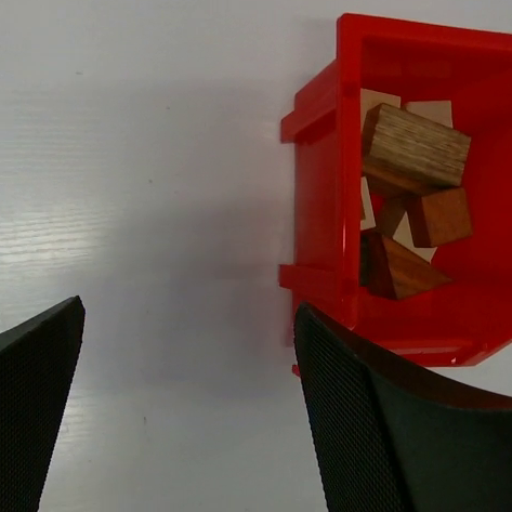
1. To place the dark brown block at (438, 214) at the horizontal centre of the image, should we move it left or right?
left
2. Looking from the red bin at (494, 76) in the image, is the dark brown block at (438, 214) up or down?
down
3. Do the jaws appear to the right of the red bin at (494, 76)?
no
